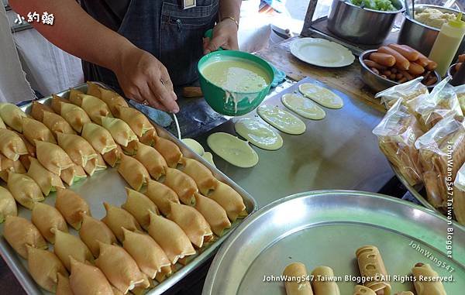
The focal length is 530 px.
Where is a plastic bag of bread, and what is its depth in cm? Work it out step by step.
Position in the image: (401, 141)
Edge pixels: (392, 105), (411, 184)
Size in pixels = sqrt((411 - 392)^2 + (184 - 105)^2) = 81 px
Real size: about 17.2 cm
Distance = focal length * real size / size in pixels = 530 * 17.2 / 81 = 112.5 cm
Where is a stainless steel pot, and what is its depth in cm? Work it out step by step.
Position in the image: (422, 31)
Edge pixels: (398, 38), (464, 19)
Size in pixels = sqrt((464 - 398)^2 + (38 - 19)^2) = 69 px
Real size: about 20.5 cm
Distance = focal length * real size / size in pixels = 530 * 20.5 / 69 = 157.5 cm
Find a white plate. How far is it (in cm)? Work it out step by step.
Position in the image: (322, 53)
Edge pixels: (291, 46), (354, 59)
Size in pixels = sqrt((354 - 291)^2 + (59 - 46)^2) = 64 px
Real size: about 20.0 cm
Distance = focal length * real size / size in pixels = 530 * 20.0 / 64 = 165.6 cm
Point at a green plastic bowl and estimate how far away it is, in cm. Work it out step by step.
Position in the image: (225, 96)
Edge pixels: (198, 72), (263, 98)
Size in pixels = sqrt((263 - 198)^2 + (98 - 72)^2) = 70 px
Real size: about 15.2 cm
Distance = focal length * real size / size in pixels = 530 * 15.2 / 70 = 115.1 cm
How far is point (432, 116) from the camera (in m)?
1.165
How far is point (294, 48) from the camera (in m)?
1.639
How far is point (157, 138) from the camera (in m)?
1.126
